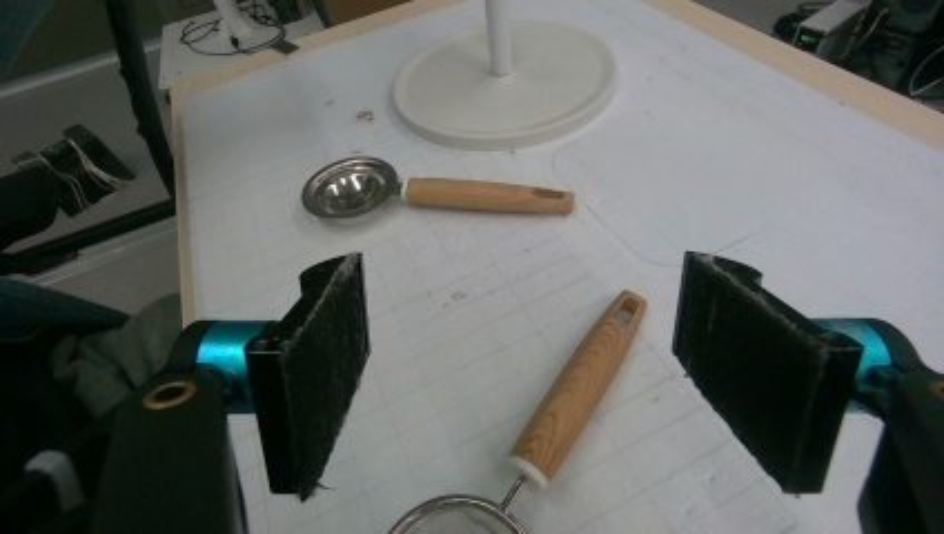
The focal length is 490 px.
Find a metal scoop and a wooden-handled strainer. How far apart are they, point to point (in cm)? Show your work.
Metal scoop: at (446, 192), depth ≈ 34.3 cm
Wooden-handled strainer: at (579, 390), depth ≈ 23.2 cm
Gap across the image ≈ 13.2 cm
Depth gap = 34.3 − 23.2 = 11.1 cm
Straight-line distance = √(gap across the image² + depth gap²) = √(13.2² + 11.1²) = 17.2 cm
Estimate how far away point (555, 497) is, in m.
0.223
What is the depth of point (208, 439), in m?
0.056
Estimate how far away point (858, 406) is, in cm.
7.1
